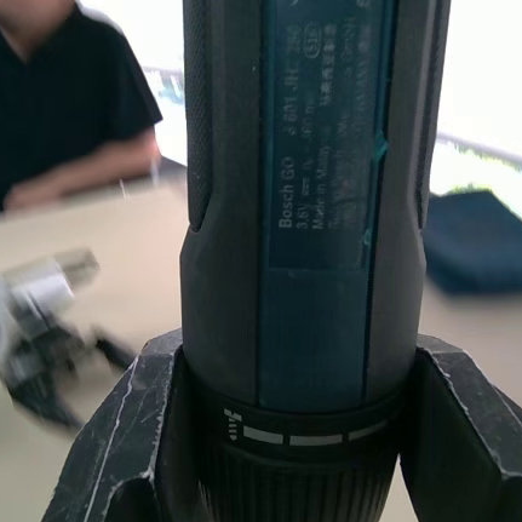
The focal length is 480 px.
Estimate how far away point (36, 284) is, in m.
0.395
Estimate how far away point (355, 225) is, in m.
0.061
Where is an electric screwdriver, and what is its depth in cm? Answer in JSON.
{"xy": [314, 93], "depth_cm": 5.7}
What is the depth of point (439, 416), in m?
0.070
